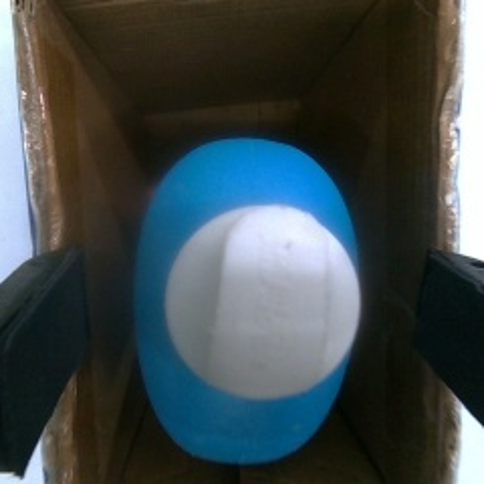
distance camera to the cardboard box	17.4 cm
